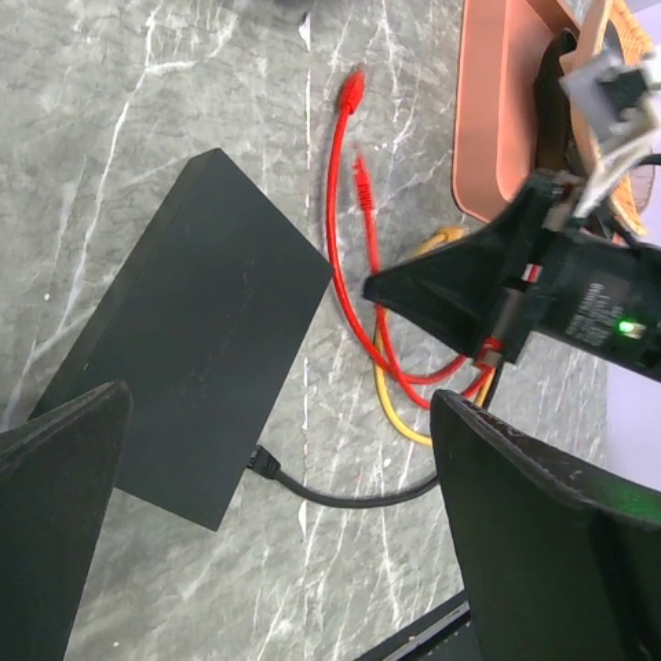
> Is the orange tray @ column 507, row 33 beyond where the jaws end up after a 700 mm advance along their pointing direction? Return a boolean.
false
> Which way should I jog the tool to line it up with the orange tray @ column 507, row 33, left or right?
Confirmed: right.
